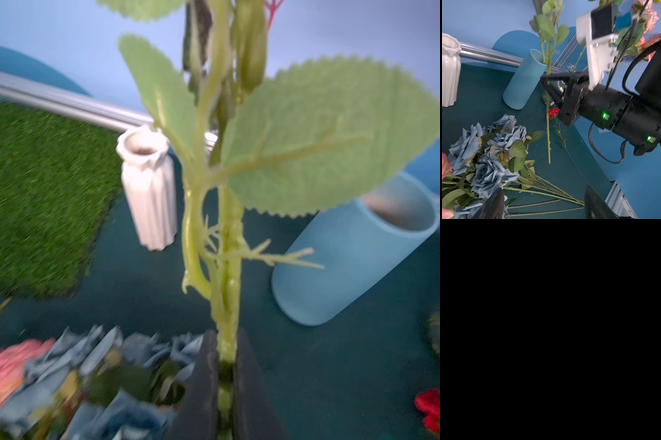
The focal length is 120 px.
(1) What is the separation between the fingertips and the blue vase located at (523, 81) (millimetres)? A rough figure will do. Format: JSON
Solution: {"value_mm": 367}
